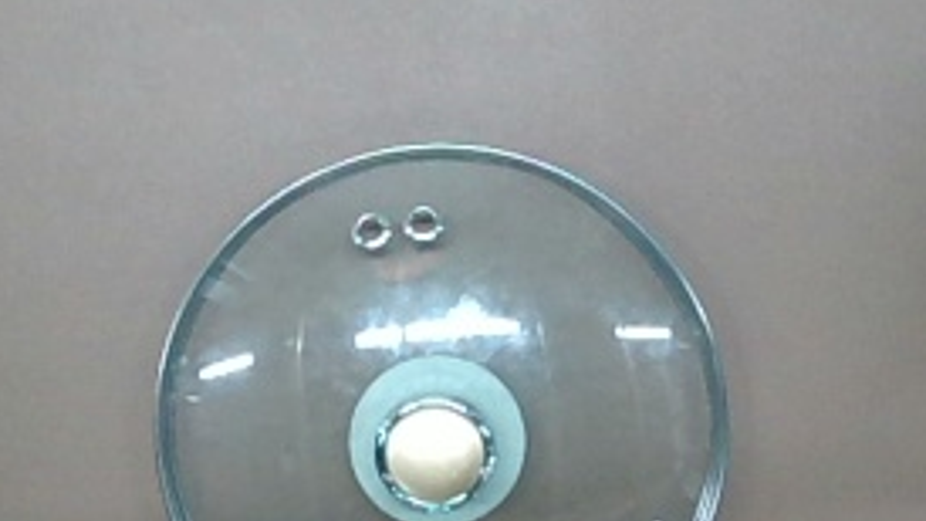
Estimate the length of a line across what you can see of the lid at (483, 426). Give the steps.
True size ~ 23.5 cm
Edges: (160, 426), (724, 426)
Apparent size = 724 - 160 = 564 px
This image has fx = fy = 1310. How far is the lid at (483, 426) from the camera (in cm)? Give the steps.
Distance = focal length * true size / apparent size = 1310 * 23.5 / 564 = 54.6 cm
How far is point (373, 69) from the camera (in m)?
0.533
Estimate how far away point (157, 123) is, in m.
0.538
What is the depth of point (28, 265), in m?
0.546
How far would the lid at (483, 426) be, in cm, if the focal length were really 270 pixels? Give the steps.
Distance = focal length * true size / apparent size = 270 * 23.5 / 564 = 11.2 cm
